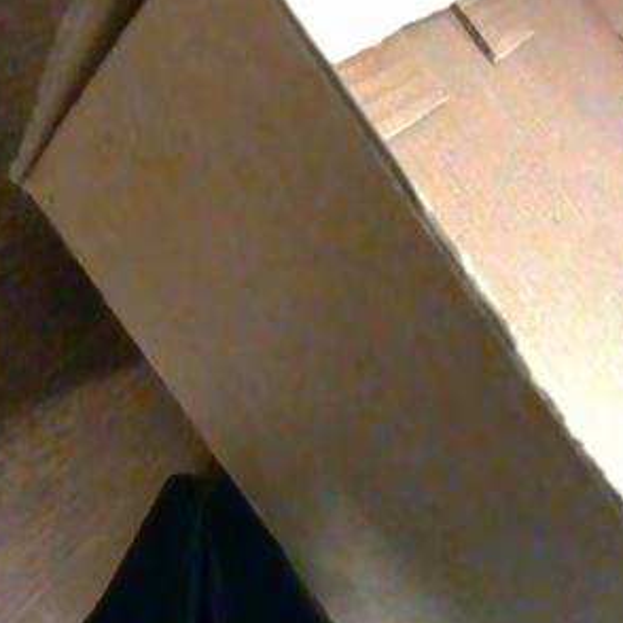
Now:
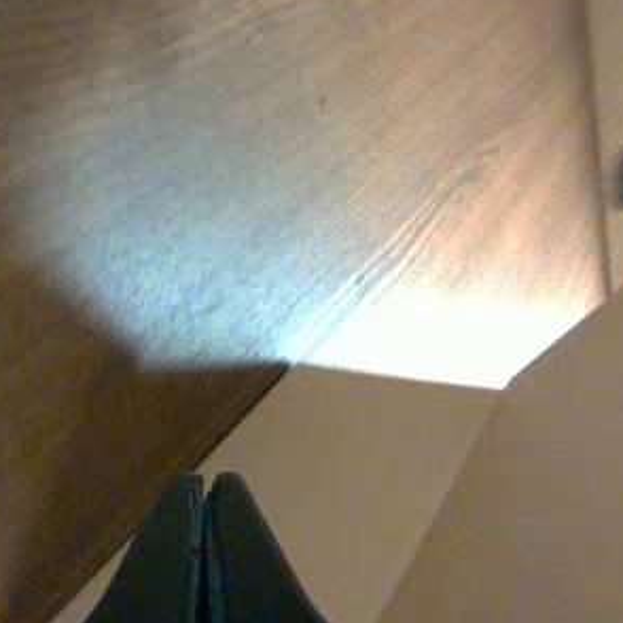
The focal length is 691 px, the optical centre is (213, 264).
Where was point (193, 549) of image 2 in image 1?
on the gripper
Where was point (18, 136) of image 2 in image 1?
out of view
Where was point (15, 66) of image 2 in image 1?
out of view
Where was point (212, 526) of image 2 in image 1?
on the gripper
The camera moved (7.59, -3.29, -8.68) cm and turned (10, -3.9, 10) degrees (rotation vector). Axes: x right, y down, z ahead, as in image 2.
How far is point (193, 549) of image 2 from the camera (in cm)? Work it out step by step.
Same point in image 1: it moves with the camera, so can't triangulate
Depth ≈ 7.2 cm
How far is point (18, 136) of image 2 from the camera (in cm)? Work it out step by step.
Same point in image 1: out of view, so can't triangulate
Depth ≈ 21.1 cm
